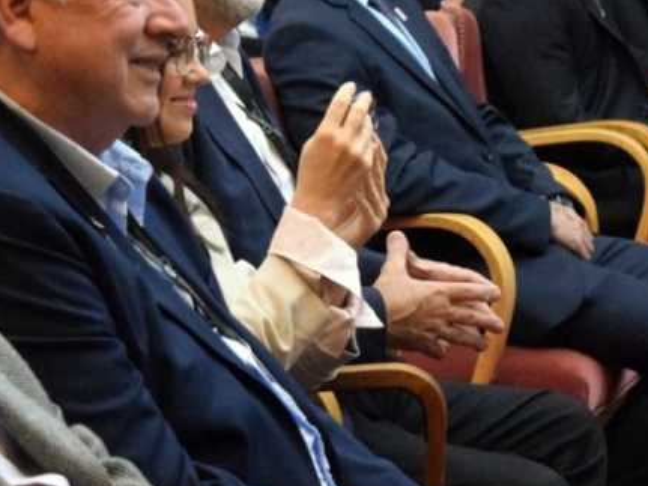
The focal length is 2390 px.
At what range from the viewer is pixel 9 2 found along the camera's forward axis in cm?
255

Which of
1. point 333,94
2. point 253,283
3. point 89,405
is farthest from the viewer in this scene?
point 333,94

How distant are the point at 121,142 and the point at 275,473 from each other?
0.51m

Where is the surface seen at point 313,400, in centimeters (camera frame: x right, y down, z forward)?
(-1, 20, 302)

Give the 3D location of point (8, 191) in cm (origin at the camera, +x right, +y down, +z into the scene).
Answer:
(-32, -5, 241)

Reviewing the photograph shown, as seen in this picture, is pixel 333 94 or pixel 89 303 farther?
pixel 333 94

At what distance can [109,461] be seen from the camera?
2.30 metres

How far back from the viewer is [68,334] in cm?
241

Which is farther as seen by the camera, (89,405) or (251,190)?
(251,190)

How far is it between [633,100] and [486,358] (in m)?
1.50

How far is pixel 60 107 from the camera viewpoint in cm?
257

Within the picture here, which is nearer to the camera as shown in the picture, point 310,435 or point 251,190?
point 310,435

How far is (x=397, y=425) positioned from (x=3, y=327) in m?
1.41

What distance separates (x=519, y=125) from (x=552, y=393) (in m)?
1.39

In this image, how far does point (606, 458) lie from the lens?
4024mm

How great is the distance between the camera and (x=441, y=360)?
399 cm

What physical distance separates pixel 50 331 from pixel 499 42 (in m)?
2.82

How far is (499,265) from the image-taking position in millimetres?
4087

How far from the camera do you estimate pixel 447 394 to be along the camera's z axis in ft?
12.5

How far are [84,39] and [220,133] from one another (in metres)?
0.99

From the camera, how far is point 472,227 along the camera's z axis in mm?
4174

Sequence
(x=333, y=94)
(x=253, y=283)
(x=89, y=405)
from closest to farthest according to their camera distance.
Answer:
(x=89, y=405)
(x=253, y=283)
(x=333, y=94)

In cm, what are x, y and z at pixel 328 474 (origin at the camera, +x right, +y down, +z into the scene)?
(1, 27, 281)
